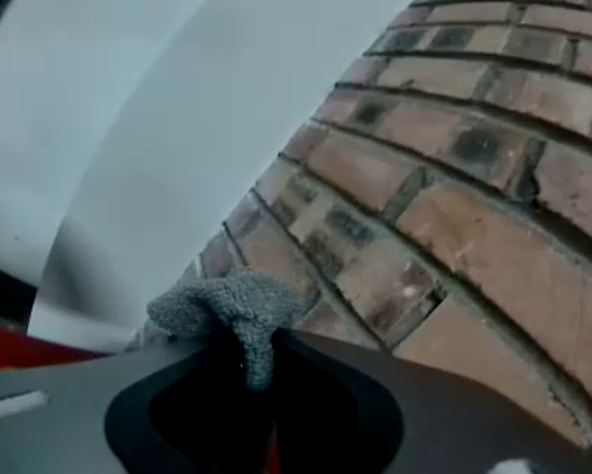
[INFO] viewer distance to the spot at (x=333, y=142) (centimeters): 23.6
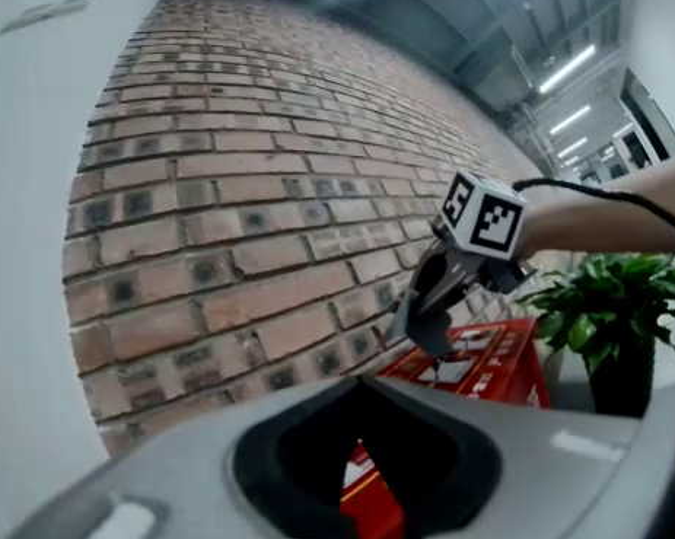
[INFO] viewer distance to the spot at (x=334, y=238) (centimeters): 39.2
